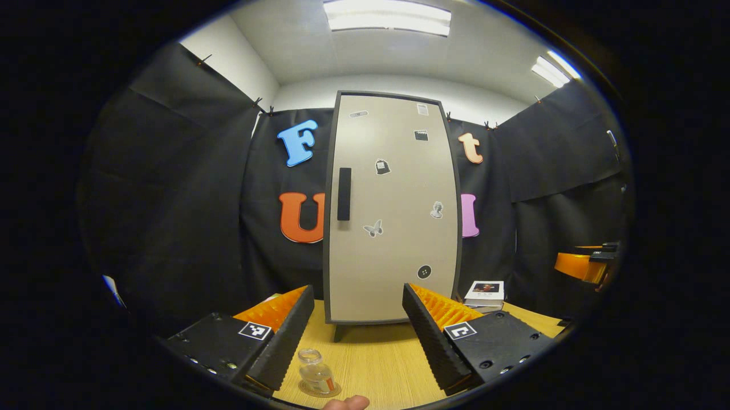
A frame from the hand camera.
distance from camera to the tall beige cabinet at x=391, y=210 (centimetres): 47.0
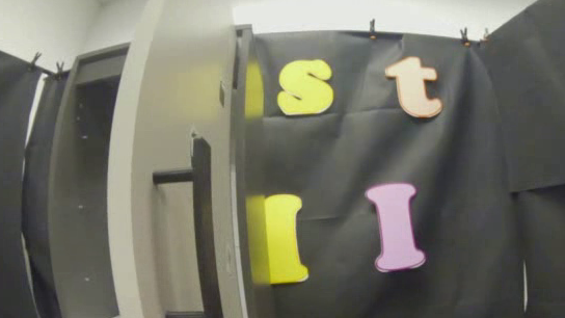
distance from camera to point x=463, y=3 (centimetres): 121.7
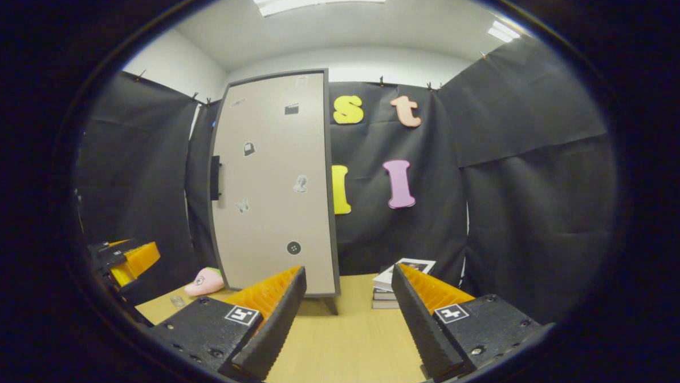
distance from camera to point x=257, y=76 (centimetres): 48.3
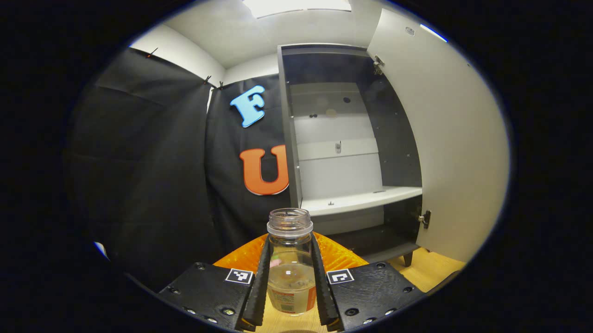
distance from camera to point x=203, y=178 (centimetres): 78.2
